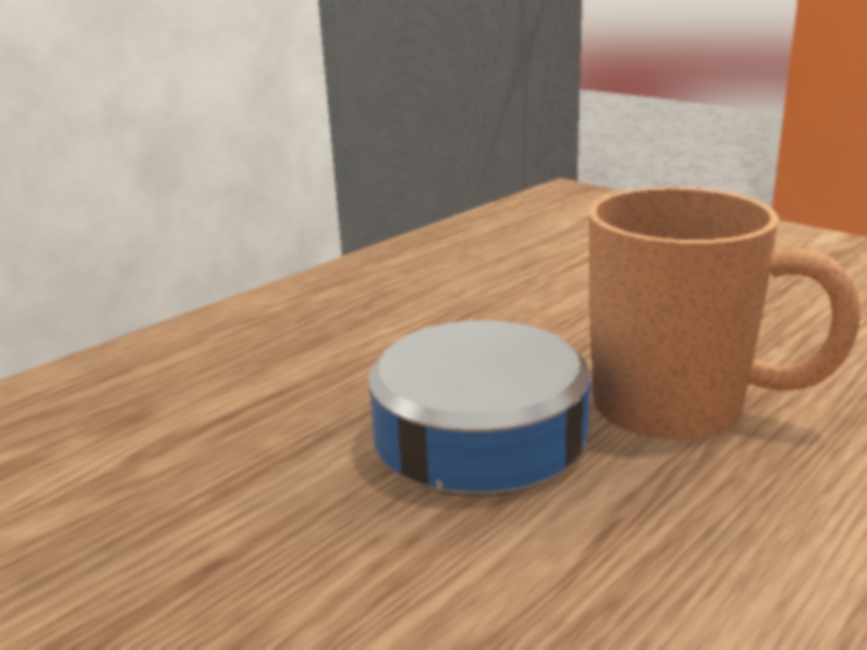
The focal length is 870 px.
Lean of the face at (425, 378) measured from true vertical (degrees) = 90°
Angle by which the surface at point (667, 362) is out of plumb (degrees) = 4°
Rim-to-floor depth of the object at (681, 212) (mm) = 81 millimetres
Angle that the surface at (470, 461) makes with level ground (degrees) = 90°
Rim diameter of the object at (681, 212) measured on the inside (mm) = 66 millimetres
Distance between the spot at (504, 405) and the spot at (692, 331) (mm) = 77 millimetres
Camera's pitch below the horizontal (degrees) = 25°
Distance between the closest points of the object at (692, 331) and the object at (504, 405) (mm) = 9 millimetres
